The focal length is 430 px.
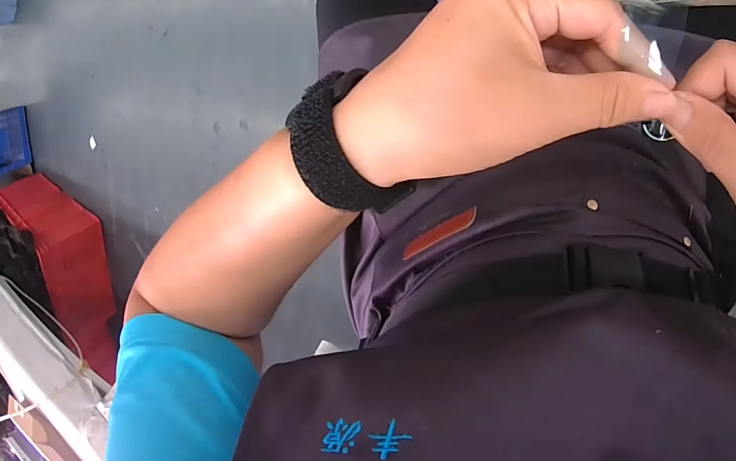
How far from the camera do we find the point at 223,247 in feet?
0.658

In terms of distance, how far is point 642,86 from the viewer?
0.395ft

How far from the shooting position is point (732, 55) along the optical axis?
10.6 cm

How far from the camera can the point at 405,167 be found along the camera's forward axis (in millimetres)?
148

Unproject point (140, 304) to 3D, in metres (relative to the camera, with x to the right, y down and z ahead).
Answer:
(-0.155, 0.052, 0.253)

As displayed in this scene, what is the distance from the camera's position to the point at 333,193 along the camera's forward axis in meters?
0.162

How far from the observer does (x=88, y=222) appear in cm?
167.0

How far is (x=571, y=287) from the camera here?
228mm

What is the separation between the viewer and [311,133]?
0.512 feet

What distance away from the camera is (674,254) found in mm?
238

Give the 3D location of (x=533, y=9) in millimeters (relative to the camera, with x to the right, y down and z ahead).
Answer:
(52, -73, 119)
